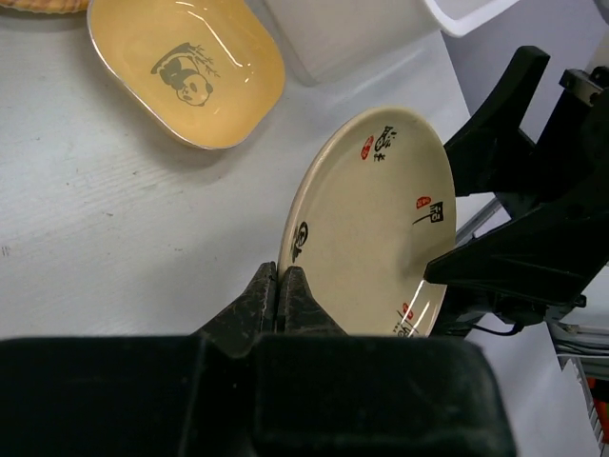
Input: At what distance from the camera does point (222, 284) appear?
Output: 31.9 centimetres
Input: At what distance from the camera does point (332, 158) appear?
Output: 16.6 centimetres
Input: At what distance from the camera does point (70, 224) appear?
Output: 25.7 centimetres
